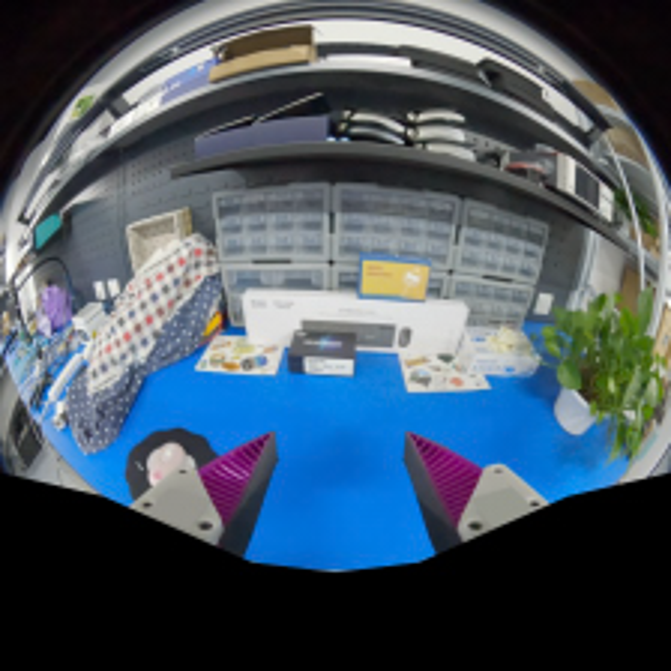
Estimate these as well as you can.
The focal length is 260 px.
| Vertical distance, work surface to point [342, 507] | 0.0 centimeters |
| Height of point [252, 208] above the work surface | 33.9 centimeters |
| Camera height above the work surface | 39.1 centimeters |
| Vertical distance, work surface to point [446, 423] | 0.0 centimeters |
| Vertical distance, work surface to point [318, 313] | 10.3 centimeters |
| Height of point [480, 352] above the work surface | 6.5 centimeters |
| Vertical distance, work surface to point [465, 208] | 36.6 centimeters |
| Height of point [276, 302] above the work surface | 12.5 centimeters |
